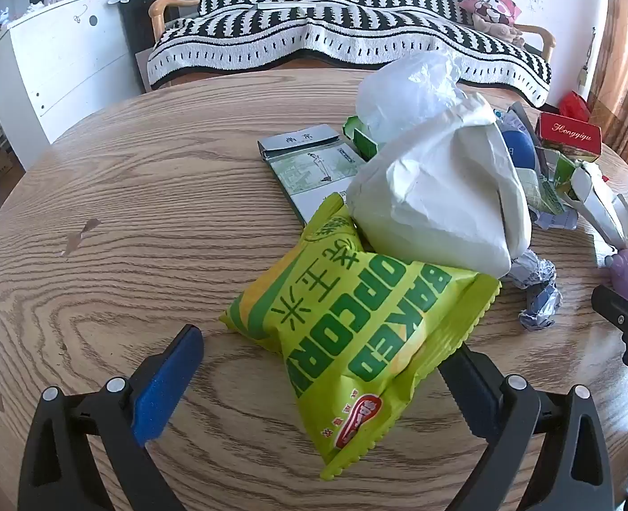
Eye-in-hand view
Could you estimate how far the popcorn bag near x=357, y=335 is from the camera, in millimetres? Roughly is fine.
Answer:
69 millimeters.
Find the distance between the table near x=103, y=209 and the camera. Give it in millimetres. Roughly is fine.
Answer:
167 millimeters.
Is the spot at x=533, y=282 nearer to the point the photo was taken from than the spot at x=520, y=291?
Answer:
Yes.
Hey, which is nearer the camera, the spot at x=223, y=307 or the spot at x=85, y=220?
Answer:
The spot at x=223, y=307.
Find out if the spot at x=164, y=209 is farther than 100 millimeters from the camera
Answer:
Yes.
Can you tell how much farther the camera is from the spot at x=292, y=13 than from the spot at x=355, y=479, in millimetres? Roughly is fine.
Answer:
569 millimeters.
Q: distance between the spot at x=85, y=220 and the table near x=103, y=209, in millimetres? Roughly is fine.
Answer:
20 millimeters.
